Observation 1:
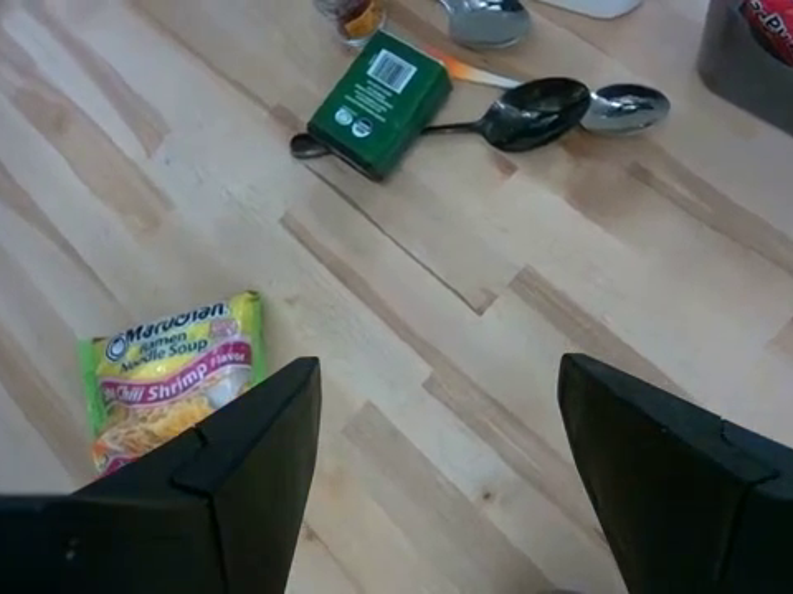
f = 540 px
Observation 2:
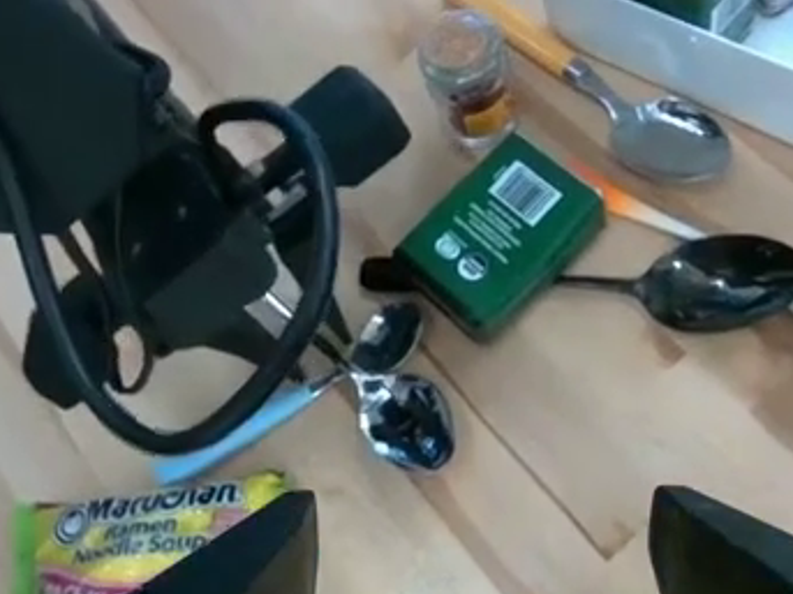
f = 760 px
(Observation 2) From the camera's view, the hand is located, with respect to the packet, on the right.
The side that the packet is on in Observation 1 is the left.
